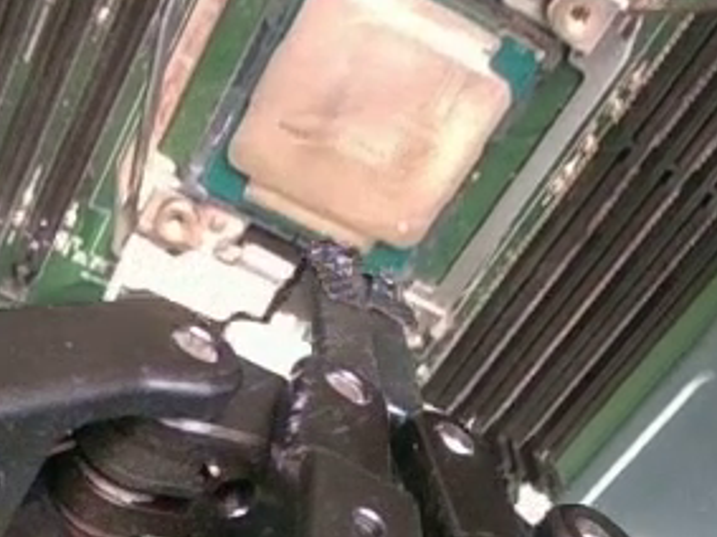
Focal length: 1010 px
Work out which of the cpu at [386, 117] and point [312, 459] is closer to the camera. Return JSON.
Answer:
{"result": "point [312, 459]"}
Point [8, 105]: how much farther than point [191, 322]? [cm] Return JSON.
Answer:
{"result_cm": 7.6}
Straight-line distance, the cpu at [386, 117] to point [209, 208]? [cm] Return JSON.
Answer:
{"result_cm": 4.0}
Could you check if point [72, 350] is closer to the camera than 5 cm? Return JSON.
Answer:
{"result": false}
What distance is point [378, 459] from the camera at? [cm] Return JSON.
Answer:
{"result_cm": 11.0}
